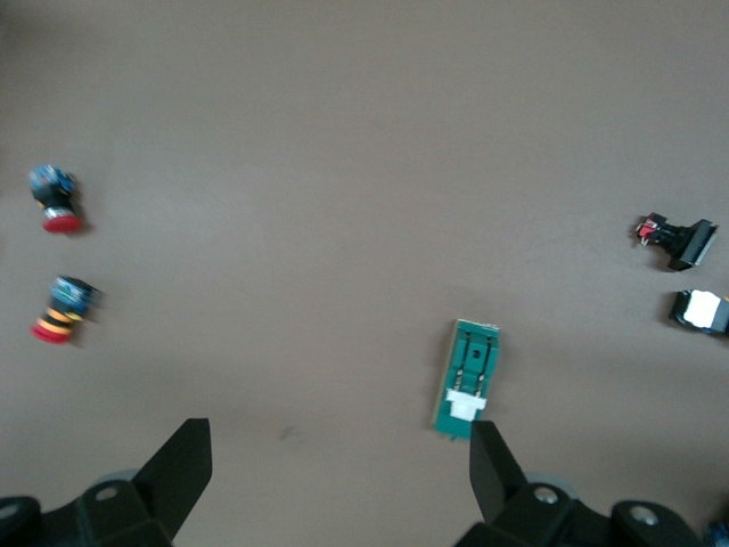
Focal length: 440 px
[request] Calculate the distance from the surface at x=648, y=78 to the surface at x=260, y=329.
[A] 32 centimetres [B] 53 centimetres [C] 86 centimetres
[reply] [B]
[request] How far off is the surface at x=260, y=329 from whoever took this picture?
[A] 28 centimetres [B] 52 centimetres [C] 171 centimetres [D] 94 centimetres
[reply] [B]
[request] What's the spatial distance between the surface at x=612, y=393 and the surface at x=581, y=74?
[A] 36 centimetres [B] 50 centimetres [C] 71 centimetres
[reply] [A]
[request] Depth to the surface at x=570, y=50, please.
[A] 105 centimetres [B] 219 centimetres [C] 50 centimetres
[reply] [C]
